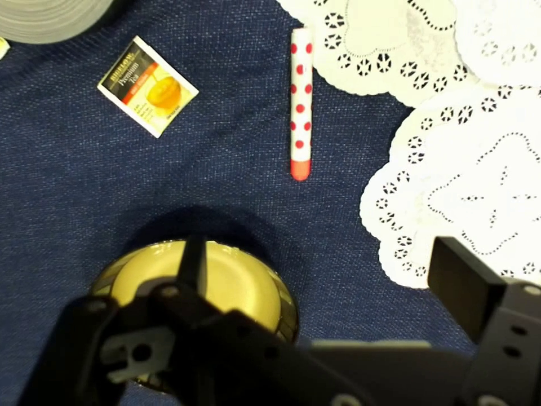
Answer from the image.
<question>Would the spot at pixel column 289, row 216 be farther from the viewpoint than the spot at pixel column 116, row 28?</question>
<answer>Yes.</answer>
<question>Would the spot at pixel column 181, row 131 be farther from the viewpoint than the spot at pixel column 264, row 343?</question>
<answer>Yes.</answer>
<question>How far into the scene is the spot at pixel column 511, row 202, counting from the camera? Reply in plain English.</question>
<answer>Its depth is about 15.8 inches.</answer>
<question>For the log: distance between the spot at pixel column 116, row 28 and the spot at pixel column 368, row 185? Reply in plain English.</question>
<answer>~9.9 inches</answer>
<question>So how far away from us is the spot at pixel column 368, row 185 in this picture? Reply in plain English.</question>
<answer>Somewhere near 15.2 inches.</answer>
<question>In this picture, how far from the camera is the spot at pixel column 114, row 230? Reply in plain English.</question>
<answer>I'd estimate 15.5 inches.</answer>
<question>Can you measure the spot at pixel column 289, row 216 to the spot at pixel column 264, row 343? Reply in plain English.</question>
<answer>Looks like 12.1 inches.</answer>
